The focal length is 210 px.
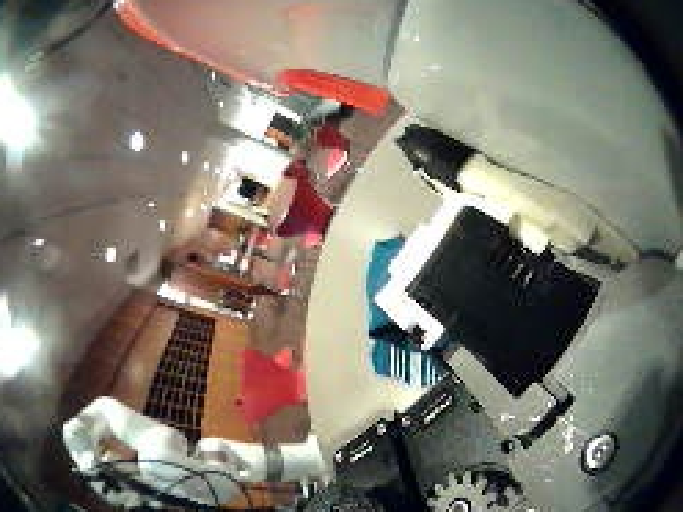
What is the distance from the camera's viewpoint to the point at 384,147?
0.584 m

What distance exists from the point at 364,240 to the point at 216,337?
426.4 centimetres

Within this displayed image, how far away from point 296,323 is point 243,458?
2.276 m

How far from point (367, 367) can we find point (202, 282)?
16.535 feet

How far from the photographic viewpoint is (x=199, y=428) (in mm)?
1803

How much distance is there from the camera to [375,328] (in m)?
0.190

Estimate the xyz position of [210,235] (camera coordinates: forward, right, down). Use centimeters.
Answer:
(508.5, -351.2, -62.6)

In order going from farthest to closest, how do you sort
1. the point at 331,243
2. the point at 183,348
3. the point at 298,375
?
the point at 183,348 > the point at 298,375 > the point at 331,243

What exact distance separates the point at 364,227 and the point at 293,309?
97.98 inches

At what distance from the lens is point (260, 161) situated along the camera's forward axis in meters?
4.698

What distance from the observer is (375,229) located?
479mm

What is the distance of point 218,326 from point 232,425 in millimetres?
2239

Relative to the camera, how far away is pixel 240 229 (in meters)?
5.106

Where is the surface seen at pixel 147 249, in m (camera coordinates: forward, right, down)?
(3.178, -3.833, -0.245)

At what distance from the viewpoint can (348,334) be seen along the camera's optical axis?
0.427 meters

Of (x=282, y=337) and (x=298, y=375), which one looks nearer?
(x=298, y=375)

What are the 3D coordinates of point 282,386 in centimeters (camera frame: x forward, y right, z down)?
(107.2, -34.9, 77.3)

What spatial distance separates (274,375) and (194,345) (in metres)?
3.085

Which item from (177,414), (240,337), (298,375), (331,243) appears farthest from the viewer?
(240,337)

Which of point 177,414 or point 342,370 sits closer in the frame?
point 342,370

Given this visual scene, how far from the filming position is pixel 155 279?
3.853 metres

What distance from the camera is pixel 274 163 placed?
15.756 ft
